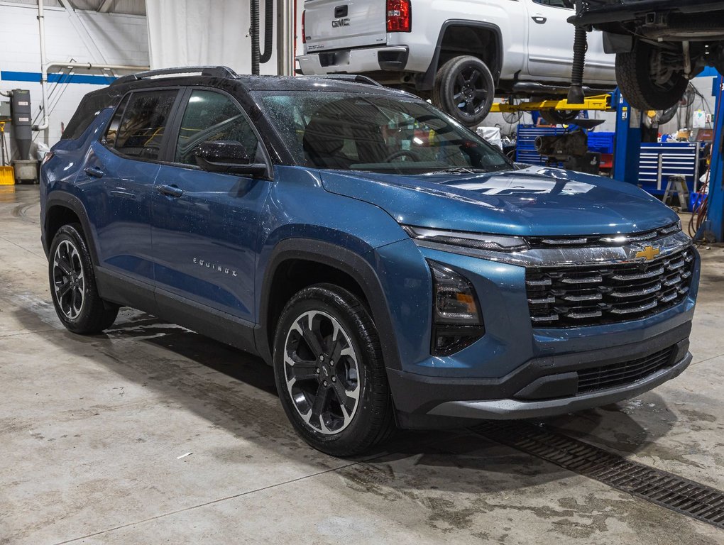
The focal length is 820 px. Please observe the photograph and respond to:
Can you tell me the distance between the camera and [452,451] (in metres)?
3.66

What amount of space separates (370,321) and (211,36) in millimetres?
9152

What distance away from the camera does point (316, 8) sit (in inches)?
374

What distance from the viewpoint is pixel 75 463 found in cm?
344

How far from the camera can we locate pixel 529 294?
3.02 meters

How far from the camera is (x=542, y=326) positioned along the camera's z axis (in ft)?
9.98

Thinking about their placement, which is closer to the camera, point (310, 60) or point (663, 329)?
point (663, 329)

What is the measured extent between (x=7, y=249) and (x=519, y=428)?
7083mm

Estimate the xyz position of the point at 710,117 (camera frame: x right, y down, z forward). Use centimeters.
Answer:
(768, -342, 1816)

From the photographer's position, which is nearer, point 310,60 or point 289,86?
point 289,86

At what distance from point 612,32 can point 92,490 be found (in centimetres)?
577

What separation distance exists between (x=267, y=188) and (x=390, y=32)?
5374 millimetres

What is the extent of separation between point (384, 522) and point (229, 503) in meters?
0.60

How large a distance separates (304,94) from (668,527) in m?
2.62

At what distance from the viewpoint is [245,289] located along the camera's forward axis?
12.7 ft

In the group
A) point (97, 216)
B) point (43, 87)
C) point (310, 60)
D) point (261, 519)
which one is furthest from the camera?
point (43, 87)

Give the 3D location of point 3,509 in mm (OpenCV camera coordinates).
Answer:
(-1311, 869, 3014)

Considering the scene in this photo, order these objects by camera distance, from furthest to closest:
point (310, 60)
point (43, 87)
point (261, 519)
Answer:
point (43, 87) > point (310, 60) > point (261, 519)

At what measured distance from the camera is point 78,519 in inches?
116

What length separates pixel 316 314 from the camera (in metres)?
3.48

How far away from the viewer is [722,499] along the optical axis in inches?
127

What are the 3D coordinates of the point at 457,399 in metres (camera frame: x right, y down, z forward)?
(0.36, 0.48, 3.09)

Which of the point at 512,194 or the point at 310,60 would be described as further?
the point at 310,60
